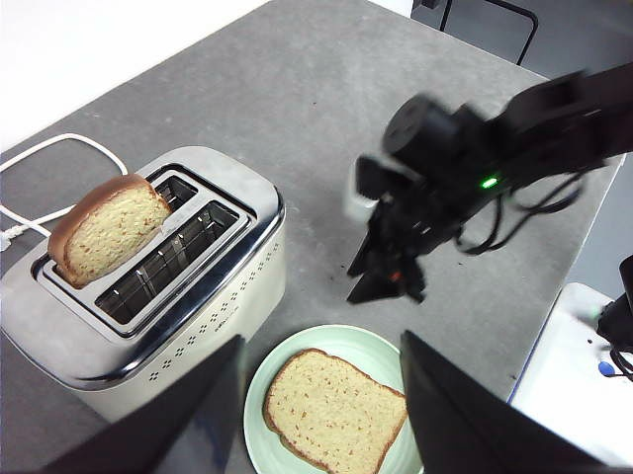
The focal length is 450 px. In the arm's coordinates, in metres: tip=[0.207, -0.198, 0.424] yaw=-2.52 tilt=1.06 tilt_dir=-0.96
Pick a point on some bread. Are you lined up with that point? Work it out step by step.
Bread: pixel (332, 415)
Spot straight below the gripper: below the image
Offset right in the image ≈ 0.013 m
Offset up in the image ≈ 0.105 m
Image right, in the arm's axes = (cos(yaw), sin(yaw)) = (cos(-2.52), sin(-2.52)) = (-0.813, -0.582)
Image up, in the arm's axes = (-sin(yaw), cos(yaw)) = (0.582, -0.813)
Move = offset right * image right + offset up * image up = 0.013 * (-0.813, -0.582) + 0.105 * (0.582, -0.813) = (0.051, -0.093) m
New position = tip + move = (0.207, -0.198) + (0.051, -0.093) = (0.258, -0.291) m
Length of the move = sqrt(0.051^2 + (-0.093)^2) = 0.106 m
Lined up (within 0.02 m)? 0.106 >= 0.02, so no
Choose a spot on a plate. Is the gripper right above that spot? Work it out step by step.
Plate: pixel (359, 346)
Spot straight below the gripper: below the image
Offset right in the image ≈ 0.047 m
Offset up in the image ≈ 0.196 m
Image right, in the arm's axes = (cos(yaw), sin(yaw)) = (cos(-2.52), sin(-2.52)) = (-0.813, -0.582)
Image up, in the arm's axes = (-sin(yaw), cos(yaw)) = (0.582, -0.813)
Move = offset right * image right + offset up * image up = 0.047 * (-0.813, -0.582) + 0.196 * (0.582, -0.813) = (0.076, -0.187) m
New position = tip + move = (0.207, -0.198) + (0.076, -0.187) = (0.283, -0.385) m
Length of the move = sqrt(0.076^2 + (-0.187)^2) = 0.202 m
Lined up (within 0.02 m)? 0.202 >= 0.02, so no
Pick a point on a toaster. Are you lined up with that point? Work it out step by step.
Toaster: pixel (117, 338)
Spot straight below the gripper: below the image
Offset right in the image ≈ -0.159 m
Offset up in the image ≈ 0.110 m
Image right, in the arm's axes = (cos(yaw), sin(yaw)) = (cos(-2.52), sin(-2.52)) = (-0.813, -0.582)
Image up, in the arm's axes = (-sin(yaw), cos(yaw)) = (0.582, -0.813)
Move = offset right * image right + offset up * image up = -0.159 * (-0.813, -0.582) + 0.110 * (0.582, -0.813) = (0.193, 0.003) m
New position = tip + move = (0.207, -0.198) + (0.193, 0.003) = (0.400, -0.195) m
Length of the move = sqrt(0.193^2 + 0.003^2) = 0.193 m
Lined up (within 0.02 m)? 0.193 >= 0.02, so no
